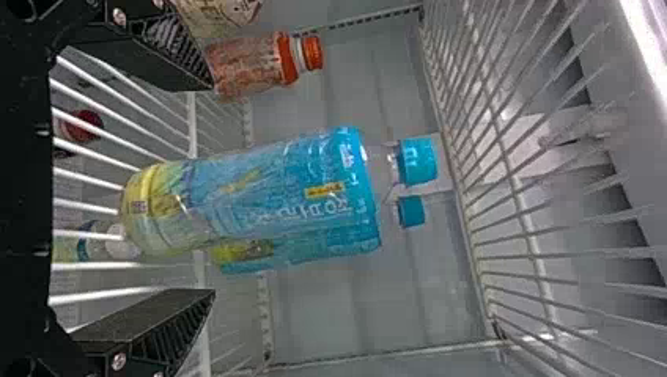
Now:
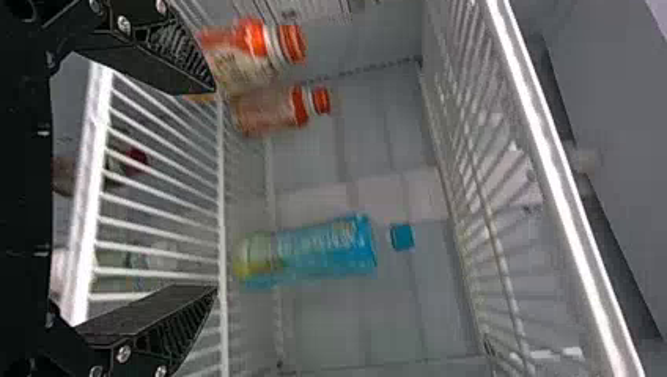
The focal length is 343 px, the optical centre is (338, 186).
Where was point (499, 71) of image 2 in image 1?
out of view
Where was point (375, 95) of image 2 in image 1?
[369, 52]
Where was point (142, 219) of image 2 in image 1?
[99, 198]
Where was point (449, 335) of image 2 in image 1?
[453, 318]
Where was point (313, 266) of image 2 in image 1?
[308, 248]
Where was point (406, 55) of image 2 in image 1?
[404, 5]
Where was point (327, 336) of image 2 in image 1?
[320, 323]
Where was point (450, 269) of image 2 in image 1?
[455, 246]
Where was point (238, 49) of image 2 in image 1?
out of view
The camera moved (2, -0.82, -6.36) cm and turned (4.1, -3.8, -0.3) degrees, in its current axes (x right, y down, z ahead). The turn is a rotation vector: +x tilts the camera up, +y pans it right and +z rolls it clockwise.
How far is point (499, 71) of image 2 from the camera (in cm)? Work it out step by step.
In image 1: out of view, so can't triangulate
Depth ≈ 21.1 cm
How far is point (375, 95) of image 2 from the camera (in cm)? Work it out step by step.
In image 1: (369, 52)
Lens distortion: small
Without the rotation = (369, 52) rotated by (-4.1, 3.8, 0.3) degrees = (392, 79)
Shift in x = 392 - 375 = 17 px
Pixels from centre = 392 - 338 = 54 px
Depth = (focal length × move right - pixels from centre × move ahead) / shift = (343 × 2 - 54 × (-6.36)) / 17 = (686 - (-343.44)) / 17 = 1029.44 / 17 = 60.6 cm
